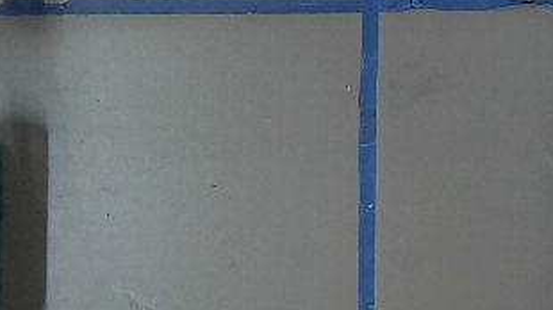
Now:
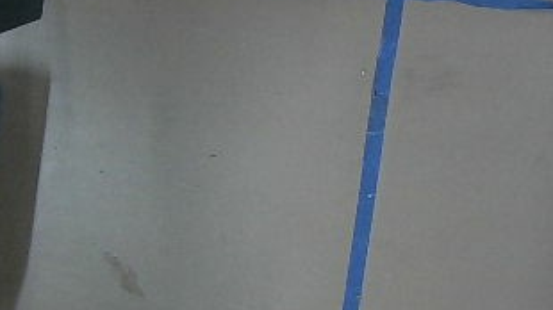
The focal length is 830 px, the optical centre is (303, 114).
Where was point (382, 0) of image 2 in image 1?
[358, 17]
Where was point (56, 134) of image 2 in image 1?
[60, 183]
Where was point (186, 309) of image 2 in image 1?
out of view
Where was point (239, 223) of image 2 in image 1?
[247, 248]
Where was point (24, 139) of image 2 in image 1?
[30, 192]
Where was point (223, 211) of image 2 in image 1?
[230, 238]
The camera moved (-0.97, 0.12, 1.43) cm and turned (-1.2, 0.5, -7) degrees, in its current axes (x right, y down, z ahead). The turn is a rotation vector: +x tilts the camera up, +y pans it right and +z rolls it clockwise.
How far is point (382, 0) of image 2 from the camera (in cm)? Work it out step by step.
In image 1: (358, 17)
Lens distortion: small
With the camera's turn undone = (358, 17) rotated by (1.2, -0.5, 7) degrees = (363, 6)
Shift in x = 363 - 382 = -19 px
Pixels from centre = 363 - 303 = 60 px
Depth = (focal length · move right - pixels from centre · move ahead) / shift = (830 · (-0.97) - 60 · 1.43) / (-19) = (-805.1 - 85.8) / (-19) = -890.9 / (-19) = 46.9 cm
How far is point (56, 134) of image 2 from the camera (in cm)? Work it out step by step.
In image 1: (60, 183)
Lens distortion: small
With the camera's turn undone = (60, 183) rotated by (1.2, -0.5, 7) degrees = (47, 135)
Shift in x = 47 - 56 = -9 px, too small to triangulate
Depth ≈ 48.9 cm
